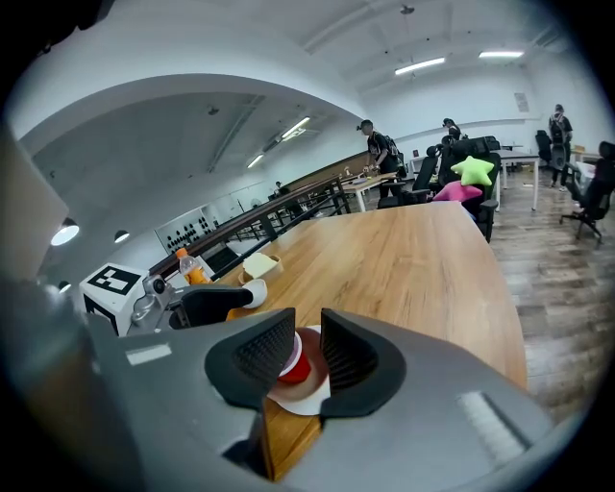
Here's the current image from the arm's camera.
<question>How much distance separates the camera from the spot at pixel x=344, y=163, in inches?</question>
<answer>about 202.5 in</answer>
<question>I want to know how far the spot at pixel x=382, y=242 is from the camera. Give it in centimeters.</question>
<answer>about 45.9 cm</answer>
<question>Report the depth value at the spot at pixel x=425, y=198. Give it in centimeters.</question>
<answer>about 102.6 cm</answer>
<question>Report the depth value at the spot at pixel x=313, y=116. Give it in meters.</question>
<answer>about 4.191 m</answer>
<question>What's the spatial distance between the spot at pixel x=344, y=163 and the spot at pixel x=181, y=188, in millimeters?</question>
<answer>about 6585 mm</answer>
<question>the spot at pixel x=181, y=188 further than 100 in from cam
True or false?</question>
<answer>true</answer>
